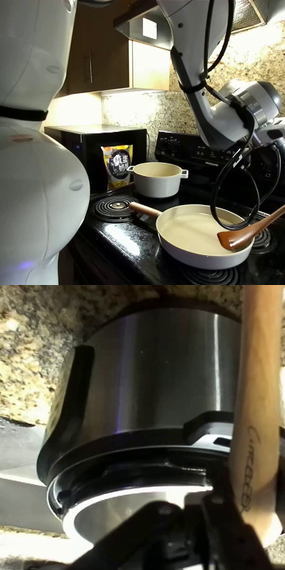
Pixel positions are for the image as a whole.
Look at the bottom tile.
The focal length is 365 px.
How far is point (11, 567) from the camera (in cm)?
124.6
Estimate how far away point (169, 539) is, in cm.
11.4
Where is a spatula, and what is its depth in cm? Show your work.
Location: (260, 399)
Edges: (235, 407), (281, 408)
Apparent size = √((281 - 235)² + (408 - 407)²) = 46 px
Actual size ≈ 2.0 cm
Depth = focal length · actual size / apparent size = 365 · 2.0 / 46 = 15.9 cm
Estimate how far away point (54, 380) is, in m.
0.470
